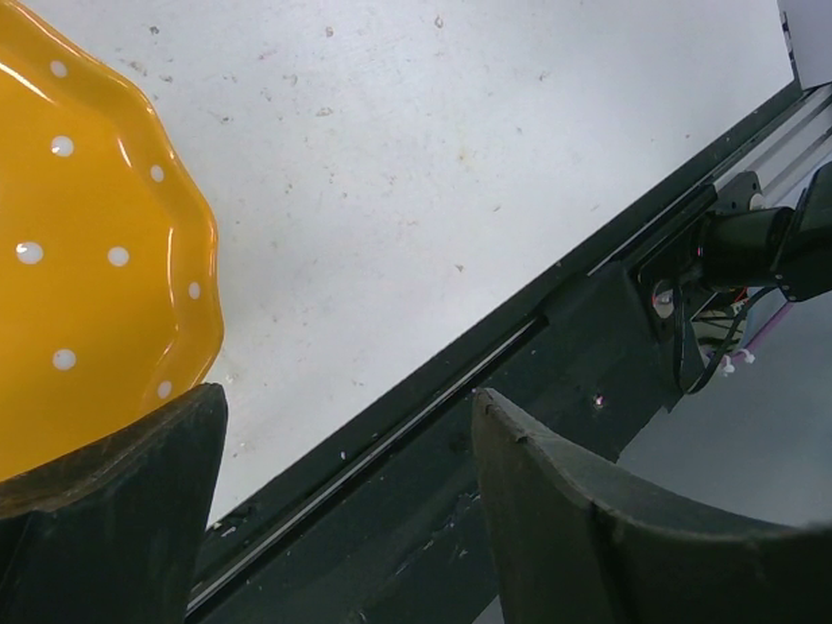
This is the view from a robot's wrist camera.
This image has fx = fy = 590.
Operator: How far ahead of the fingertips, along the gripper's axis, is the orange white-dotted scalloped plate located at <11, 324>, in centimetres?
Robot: 5.0 centimetres from the fingertips.
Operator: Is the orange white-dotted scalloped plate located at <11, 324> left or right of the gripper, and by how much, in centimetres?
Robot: I'd say 12.3 centimetres to the left.
